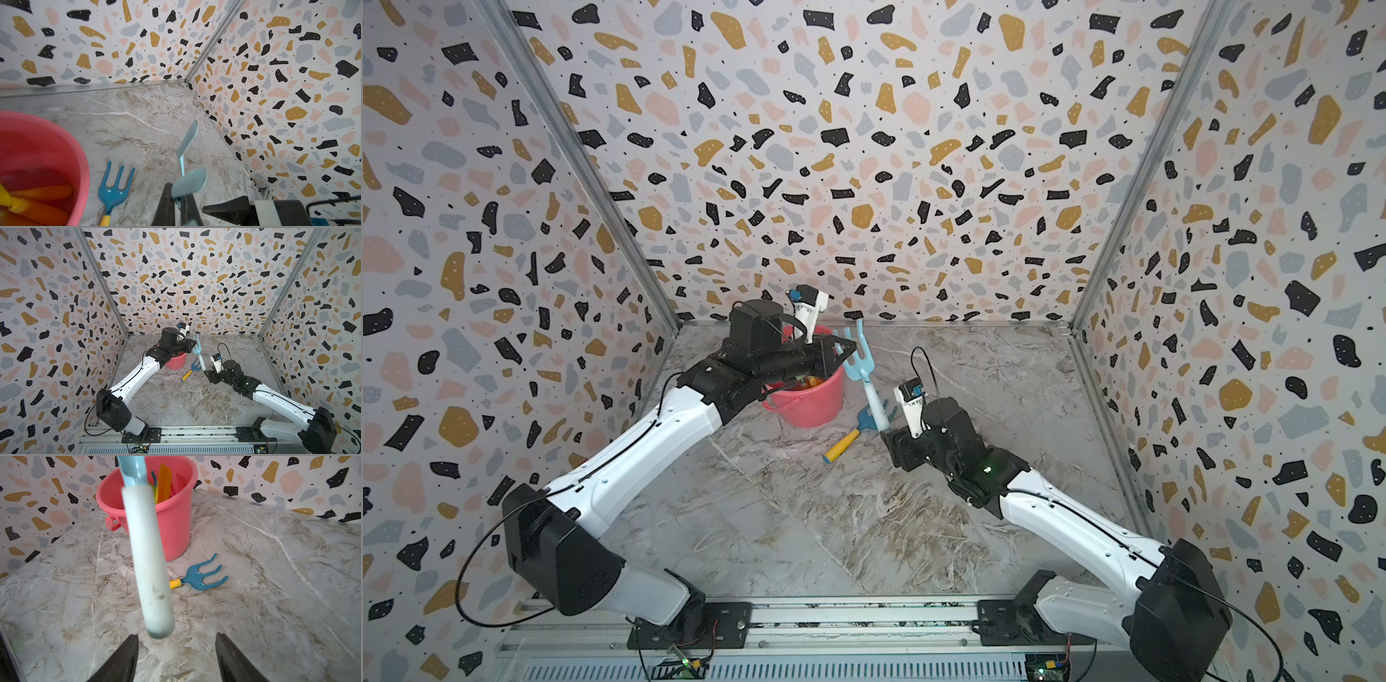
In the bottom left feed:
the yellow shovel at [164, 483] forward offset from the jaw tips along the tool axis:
27.5 centimeters
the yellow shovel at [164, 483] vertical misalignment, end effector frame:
up 12.0 centimeters
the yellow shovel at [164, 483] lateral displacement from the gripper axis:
left 3.2 centimeters
